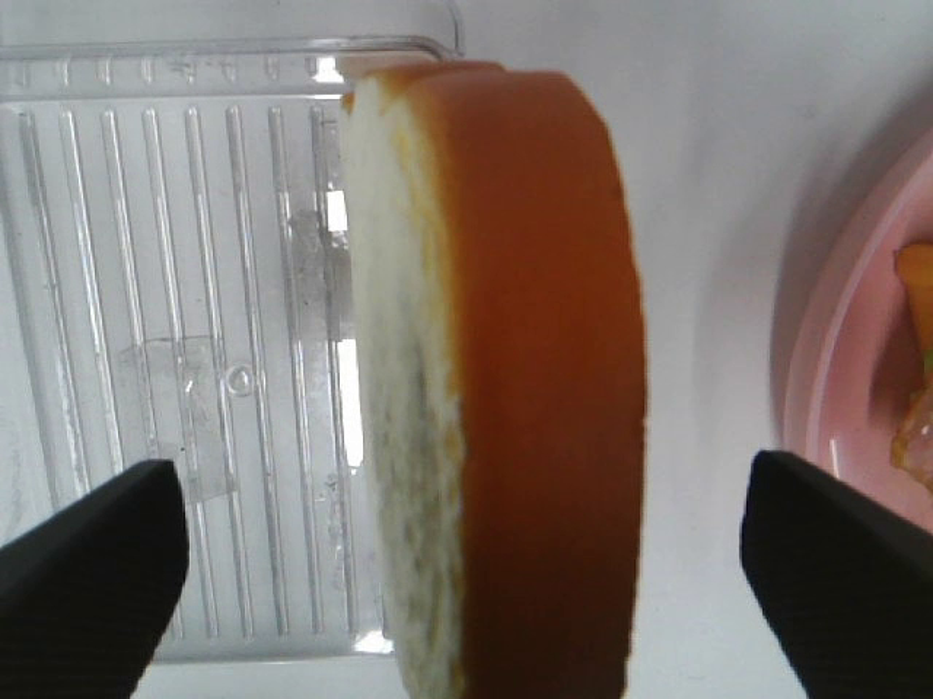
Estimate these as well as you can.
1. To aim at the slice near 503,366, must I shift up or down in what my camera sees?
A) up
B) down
A
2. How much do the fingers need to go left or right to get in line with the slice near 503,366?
Right by 0.4 cm.
